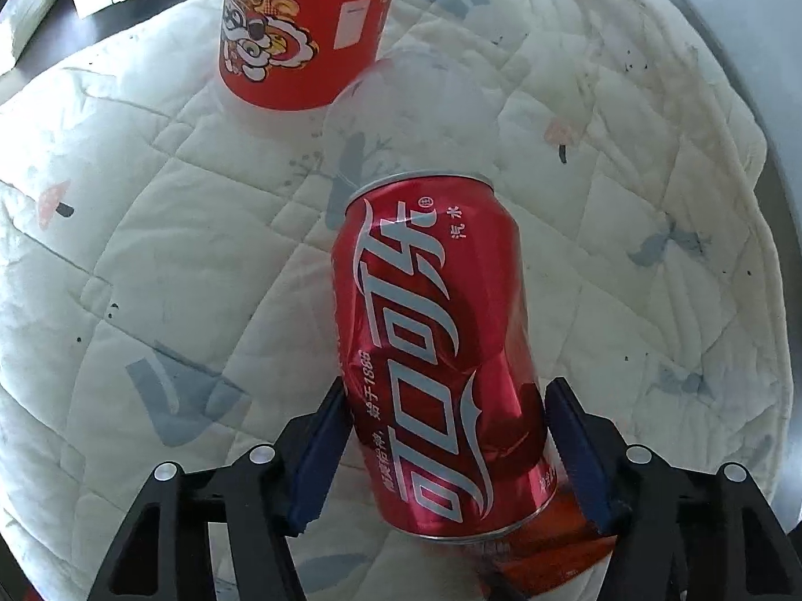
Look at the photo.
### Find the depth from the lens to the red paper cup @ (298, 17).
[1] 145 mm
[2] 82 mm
[2]

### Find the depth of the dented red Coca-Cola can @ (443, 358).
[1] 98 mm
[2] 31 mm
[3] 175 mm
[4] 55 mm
[1]

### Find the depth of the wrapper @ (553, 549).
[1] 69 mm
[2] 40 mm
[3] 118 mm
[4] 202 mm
[3]

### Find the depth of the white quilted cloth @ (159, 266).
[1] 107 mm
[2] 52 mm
[1]

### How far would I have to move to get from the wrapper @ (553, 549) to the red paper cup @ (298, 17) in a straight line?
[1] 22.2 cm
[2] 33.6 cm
[1]

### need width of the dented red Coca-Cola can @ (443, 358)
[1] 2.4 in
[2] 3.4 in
[1]

